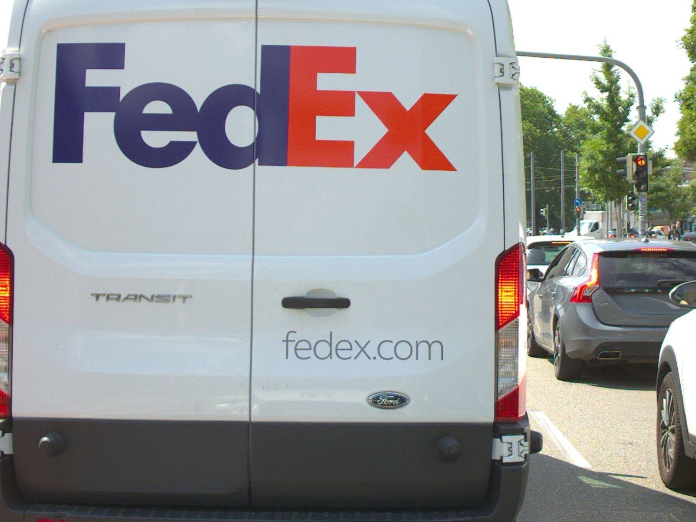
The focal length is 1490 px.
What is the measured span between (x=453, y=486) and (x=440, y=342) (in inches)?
19.4

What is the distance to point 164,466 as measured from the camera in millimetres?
5175

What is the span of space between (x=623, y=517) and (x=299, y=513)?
11.3 feet

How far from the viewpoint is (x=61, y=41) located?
17.3 feet

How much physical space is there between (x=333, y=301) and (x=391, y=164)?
1.69ft

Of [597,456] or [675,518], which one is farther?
[597,456]

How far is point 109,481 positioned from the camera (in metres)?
5.15

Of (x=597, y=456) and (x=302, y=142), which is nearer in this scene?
(x=302, y=142)

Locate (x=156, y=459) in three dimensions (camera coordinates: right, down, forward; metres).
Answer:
(-0.67, 0.69, 5.23)

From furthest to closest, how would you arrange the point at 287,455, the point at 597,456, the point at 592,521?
the point at 597,456 > the point at 592,521 > the point at 287,455

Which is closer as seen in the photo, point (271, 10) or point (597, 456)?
point (271, 10)

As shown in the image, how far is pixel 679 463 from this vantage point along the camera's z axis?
888 cm

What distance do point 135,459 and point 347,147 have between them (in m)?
1.31

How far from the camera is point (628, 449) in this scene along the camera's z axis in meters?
10.6

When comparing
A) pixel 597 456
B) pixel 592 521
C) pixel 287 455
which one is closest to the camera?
pixel 287 455

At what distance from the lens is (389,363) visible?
515 centimetres

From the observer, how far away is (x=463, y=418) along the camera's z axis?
204 inches

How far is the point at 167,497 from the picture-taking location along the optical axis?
5.12 metres

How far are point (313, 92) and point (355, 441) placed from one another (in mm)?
1207

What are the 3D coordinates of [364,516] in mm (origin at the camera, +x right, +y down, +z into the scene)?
(57, 869, 5094)

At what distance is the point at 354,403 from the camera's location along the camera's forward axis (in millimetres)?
5137

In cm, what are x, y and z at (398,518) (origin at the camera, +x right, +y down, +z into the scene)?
(17, 87, 510)

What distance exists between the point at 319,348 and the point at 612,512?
3562mm
